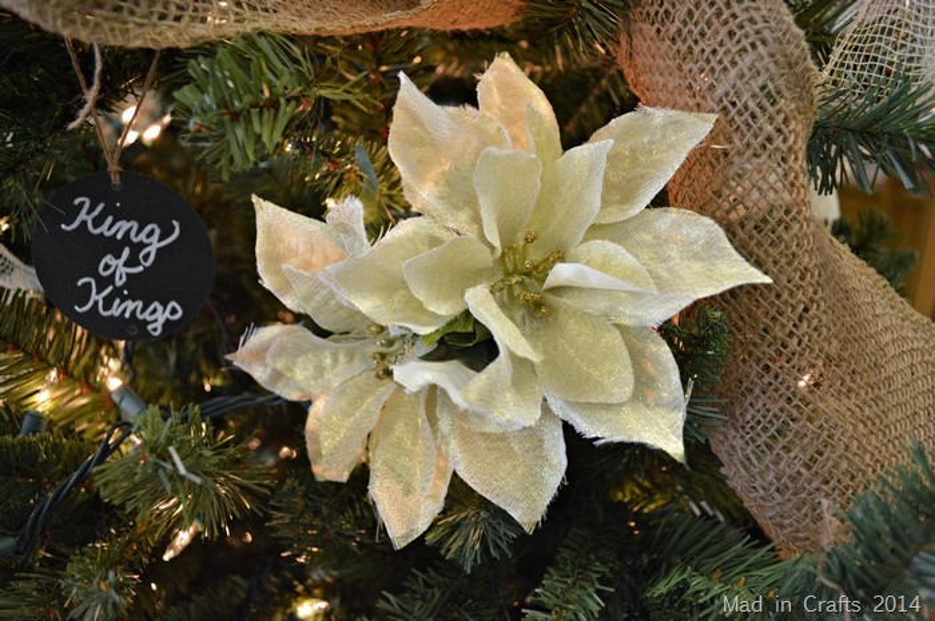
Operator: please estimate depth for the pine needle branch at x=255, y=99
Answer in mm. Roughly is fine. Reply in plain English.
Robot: It's 471 millimeters away.
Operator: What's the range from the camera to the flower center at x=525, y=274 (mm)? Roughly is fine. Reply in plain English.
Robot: Close to 483 millimeters.
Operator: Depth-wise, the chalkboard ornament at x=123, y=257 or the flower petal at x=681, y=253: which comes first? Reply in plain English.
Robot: That would be the flower petal.
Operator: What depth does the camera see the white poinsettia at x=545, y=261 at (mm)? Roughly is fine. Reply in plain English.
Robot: Roughly 481 millimeters.
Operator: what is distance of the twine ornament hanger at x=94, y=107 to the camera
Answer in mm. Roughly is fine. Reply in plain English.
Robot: It's roughly 514 millimeters from the lens.
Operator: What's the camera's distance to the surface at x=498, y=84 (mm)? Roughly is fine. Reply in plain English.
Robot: 484 millimeters from the camera.
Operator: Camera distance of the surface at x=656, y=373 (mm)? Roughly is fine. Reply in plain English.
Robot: Looks like 473 millimeters.
